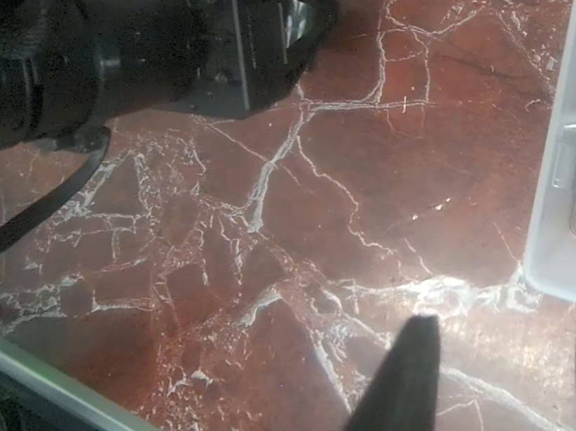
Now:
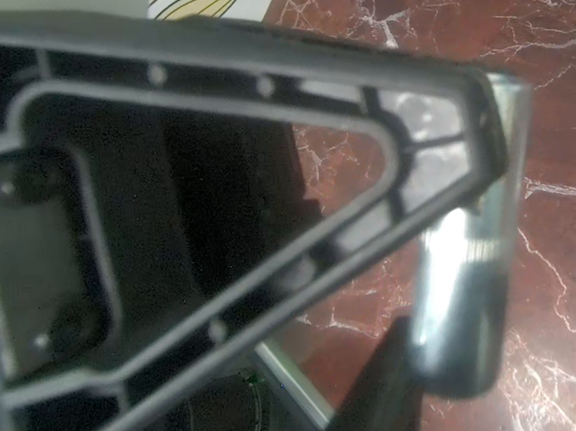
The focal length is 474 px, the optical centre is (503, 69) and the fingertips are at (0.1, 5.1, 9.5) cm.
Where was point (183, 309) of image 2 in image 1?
out of view
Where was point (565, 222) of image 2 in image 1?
[351, 137]
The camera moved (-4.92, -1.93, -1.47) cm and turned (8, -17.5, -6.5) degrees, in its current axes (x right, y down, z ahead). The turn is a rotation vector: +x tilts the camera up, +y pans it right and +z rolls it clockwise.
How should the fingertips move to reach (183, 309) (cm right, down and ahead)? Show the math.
Match in image 1: out of view, so can't triangulate
Depth ≈ 8.1 cm
Right of the camera ≈ -5.4 cm
Down from the camera ≈ 3.8 cm
From the fingertips = (right, down, depth) − fingertips = (-5.4, 3.8, 8.1) − (0.1, 5.1, 9.5) = (-5.5, -1.3, -1.4) cm
Is that point where the fingertips would close? no
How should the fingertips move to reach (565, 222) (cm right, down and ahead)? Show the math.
Match in image 1: (351, 137)
Lens distortion: small
Corrected for the turn = (351, 137) rotated by (-8, 17.5, 6.5) degrees = (488, 192)
Parallax in x = 488 − 565 = -77 px
Pixels from centre = 488 − 503 = -15 px
Depth = (focal length × move right − pixels from centre × move ahead) / parallax = (474 × (-4.92) − (-15) × (-1.47)) / (-77) = (-2332.08 − 22.05) / (-77) = -2354.13 / (-77) = 30.6 cm
Right of the camera ≈ 4.0 cm
Down from the camera ≈ 9.2 cm
From the fingertips = (right, down, depth) − fingertips = (4.0, 9.2, 30.6) − (0.1, 5.1, 9.5) = (3.9, 4.1, 21.1) cm
Is that point where the fingertips would close? no
